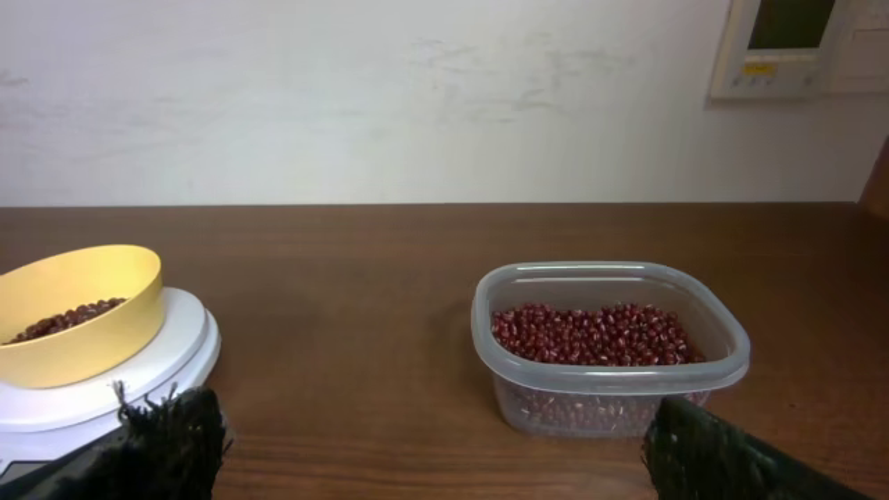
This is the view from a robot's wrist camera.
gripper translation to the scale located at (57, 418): Left by 0.23 m / down by 0.13 m / forward by 0.13 m.
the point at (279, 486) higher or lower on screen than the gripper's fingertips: Lower.
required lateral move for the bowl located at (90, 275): Left.
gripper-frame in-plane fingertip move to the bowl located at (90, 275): Left by 0.28 m / down by 0.09 m.
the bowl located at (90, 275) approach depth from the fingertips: 0.24 m.
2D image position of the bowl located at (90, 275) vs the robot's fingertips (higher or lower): Higher.
